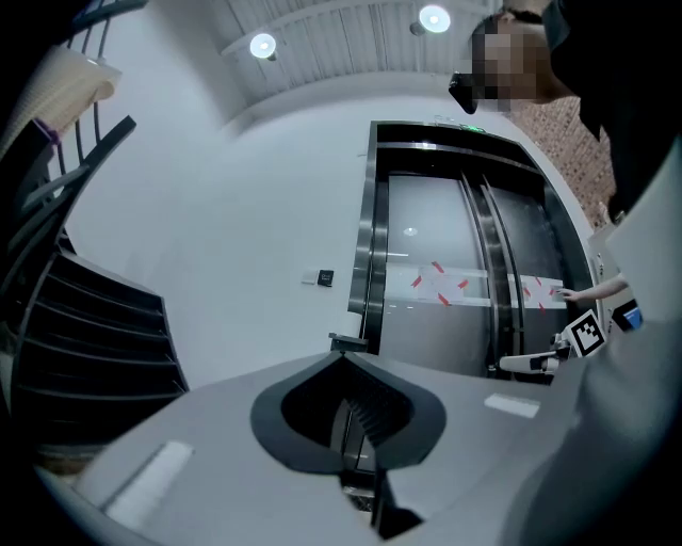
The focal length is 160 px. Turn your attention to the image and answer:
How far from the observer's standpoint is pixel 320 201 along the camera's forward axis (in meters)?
1.116

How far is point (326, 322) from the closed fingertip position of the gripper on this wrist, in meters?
0.730

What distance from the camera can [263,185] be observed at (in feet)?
4.505

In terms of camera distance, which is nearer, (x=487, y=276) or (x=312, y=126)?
(x=487, y=276)

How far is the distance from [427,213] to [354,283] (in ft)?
2.779

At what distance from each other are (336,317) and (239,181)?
1866mm

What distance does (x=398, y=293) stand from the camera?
0.956 m

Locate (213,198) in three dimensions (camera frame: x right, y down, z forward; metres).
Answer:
(-1.543, -0.887, 1.554)

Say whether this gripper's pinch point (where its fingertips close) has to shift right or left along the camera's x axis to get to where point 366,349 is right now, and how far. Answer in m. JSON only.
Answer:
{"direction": "right", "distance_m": 0.106}

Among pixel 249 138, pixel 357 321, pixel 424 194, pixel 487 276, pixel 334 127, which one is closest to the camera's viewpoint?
pixel 357 321

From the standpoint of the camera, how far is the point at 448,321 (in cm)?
82.7

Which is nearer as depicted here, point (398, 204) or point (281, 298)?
point (281, 298)

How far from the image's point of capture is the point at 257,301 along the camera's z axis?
0.929 meters

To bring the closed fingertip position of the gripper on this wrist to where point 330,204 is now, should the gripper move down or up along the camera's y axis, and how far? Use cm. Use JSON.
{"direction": "up", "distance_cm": 53.0}

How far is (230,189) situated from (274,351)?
71.26 inches

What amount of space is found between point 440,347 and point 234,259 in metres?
1.508

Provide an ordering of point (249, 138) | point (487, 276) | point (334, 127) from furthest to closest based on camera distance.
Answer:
point (249, 138) > point (334, 127) > point (487, 276)

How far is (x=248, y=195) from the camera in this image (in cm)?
136.2

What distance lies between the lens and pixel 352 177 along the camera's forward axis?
1154 millimetres

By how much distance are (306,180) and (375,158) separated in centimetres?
61.0

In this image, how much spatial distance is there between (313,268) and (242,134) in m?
3.682

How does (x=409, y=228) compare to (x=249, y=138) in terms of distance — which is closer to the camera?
(x=409, y=228)

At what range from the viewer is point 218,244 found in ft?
3.942

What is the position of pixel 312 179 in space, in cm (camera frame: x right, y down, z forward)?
(-23.5, -77.7, 123.5)

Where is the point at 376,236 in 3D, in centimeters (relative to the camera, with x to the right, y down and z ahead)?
(25.8, -25.4, 111.7)

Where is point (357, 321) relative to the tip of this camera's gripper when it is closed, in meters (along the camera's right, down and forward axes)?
(0.064, 0.159, 0.552)

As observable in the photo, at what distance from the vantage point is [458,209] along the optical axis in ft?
3.512
